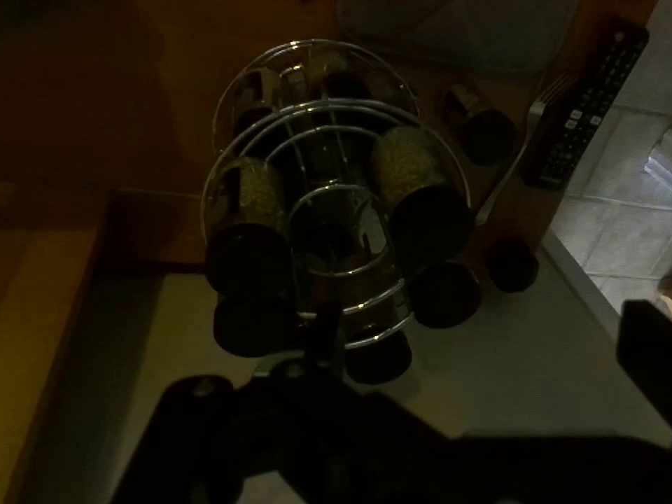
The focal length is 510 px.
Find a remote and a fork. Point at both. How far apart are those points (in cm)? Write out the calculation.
Remote: pixel (572, 123), depth ≈ 49.2 cm
Fork: pixel (550, 93), depth ≈ 48.7 cm
Difference in the image plane ≈ 3.5 cm
Depth difference = 49.2 - 48.7 = 0.5 cm
Total distance = sqrt(difference in the image plane^2 + depth difference^2) = sqrt(3.5^2 + 0.5^2) = 3.5 cm
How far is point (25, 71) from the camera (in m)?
0.40
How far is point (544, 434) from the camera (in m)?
0.48
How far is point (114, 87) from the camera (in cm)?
41.6
